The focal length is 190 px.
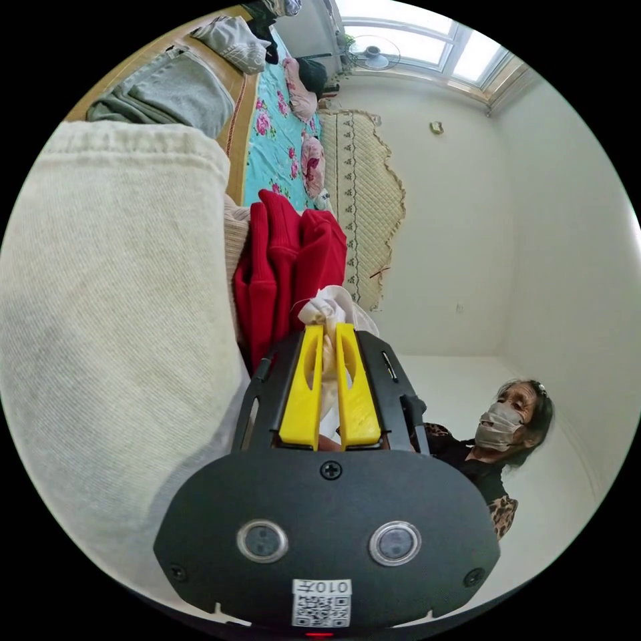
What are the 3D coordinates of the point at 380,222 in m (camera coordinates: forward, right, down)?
(1.216, 0.436, -0.771)

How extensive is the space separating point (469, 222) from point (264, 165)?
1.539 meters

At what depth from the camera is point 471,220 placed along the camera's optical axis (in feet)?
3.510

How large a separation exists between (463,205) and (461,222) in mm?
147

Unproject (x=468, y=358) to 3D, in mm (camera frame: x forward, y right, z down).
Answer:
(1522, 1473, 324)

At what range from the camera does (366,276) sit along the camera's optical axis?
1419mm

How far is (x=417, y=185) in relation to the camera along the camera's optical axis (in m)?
1.070

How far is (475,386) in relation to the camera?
1168mm

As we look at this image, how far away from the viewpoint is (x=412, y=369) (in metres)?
1.492

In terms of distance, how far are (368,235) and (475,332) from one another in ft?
4.459

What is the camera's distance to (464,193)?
39.22 inches

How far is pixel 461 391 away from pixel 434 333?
0.588 m

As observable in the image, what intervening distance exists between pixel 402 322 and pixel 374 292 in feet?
1.241

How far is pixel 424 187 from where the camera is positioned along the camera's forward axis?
1.064 metres

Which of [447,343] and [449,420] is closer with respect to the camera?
[449,420]

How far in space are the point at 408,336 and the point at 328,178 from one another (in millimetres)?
1475

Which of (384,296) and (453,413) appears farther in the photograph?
(384,296)

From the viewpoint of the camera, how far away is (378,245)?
1301 millimetres

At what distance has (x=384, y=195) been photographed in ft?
3.687

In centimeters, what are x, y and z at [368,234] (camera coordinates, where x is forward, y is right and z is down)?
(126.4, 34.3, -68.6)
